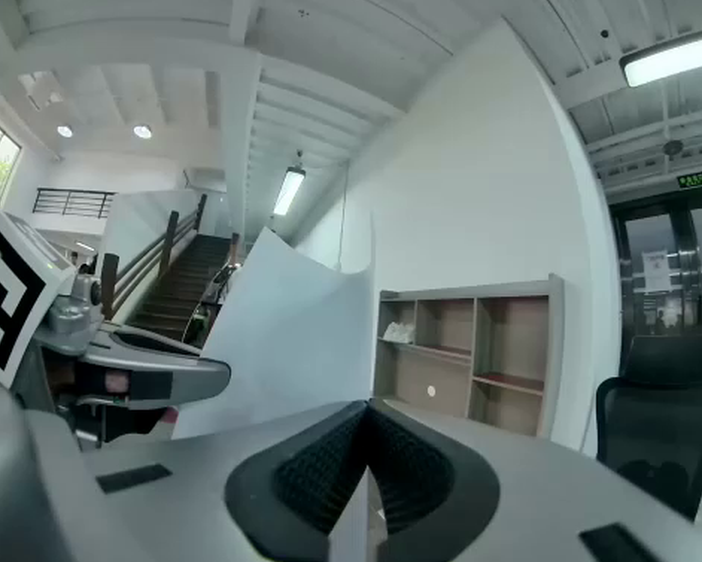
**Question:** Is the distance from the camera to the spot at column 297, row 367 smaller than the distance from the camera to the spot at column 182, row 203?
**Answer:** yep

**Question:** Need depth of the spot at column 201, row 151 from the camera.
**Answer:** 13.0 feet

**Question:** Can you tell me which is farther away, the spot at column 400, row 178 or the spot at column 558, row 210?
**Answer:** the spot at column 400, row 178

